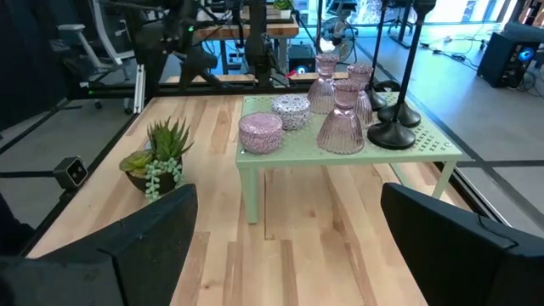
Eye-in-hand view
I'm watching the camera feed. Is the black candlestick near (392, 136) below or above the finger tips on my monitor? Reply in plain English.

The black candlestick near (392, 136) appears above the finger tips in the picture.

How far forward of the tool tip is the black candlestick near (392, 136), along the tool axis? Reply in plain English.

0.286 metres.

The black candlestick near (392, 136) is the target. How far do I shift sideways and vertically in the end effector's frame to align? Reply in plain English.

Move the gripper 0.166 metres right and 0.062 metres down.

